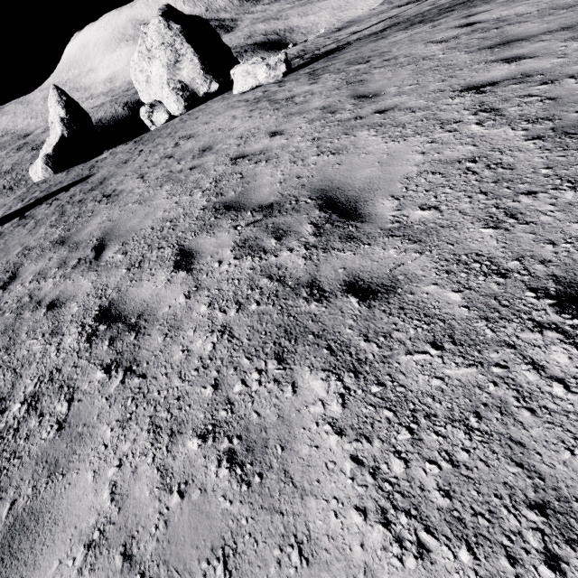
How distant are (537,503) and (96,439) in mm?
2584

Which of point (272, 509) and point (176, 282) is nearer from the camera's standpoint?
point (272, 509)

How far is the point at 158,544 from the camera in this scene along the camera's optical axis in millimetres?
1508

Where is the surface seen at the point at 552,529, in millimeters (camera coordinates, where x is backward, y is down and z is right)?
(-1104, 920, 1006)

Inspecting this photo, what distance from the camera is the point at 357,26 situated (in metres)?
35.3

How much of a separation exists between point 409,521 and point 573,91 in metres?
4.58

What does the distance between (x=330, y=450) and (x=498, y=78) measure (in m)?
5.47

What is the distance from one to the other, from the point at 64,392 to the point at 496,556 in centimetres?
313

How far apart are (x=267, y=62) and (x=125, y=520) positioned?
1645 centimetres

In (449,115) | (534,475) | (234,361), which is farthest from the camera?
(449,115)

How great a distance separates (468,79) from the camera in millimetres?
4527

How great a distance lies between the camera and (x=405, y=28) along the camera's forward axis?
10805 millimetres

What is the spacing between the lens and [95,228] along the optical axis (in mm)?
5766

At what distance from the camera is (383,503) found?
1321 mm

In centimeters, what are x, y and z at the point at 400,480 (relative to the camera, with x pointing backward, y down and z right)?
(-136, 90, 52)

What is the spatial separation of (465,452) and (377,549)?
0.58 m

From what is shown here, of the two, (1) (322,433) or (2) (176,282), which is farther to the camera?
(2) (176,282)

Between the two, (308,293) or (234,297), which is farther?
(234,297)

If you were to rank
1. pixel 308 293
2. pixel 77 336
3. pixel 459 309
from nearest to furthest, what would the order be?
pixel 459 309
pixel 308 293
pixel 77 336

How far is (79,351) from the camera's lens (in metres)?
2.91

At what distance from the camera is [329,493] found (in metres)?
1.41

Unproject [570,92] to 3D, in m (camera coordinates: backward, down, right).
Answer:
(-3.21, -2.18, 3.13)

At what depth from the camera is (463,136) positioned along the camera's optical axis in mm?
3342
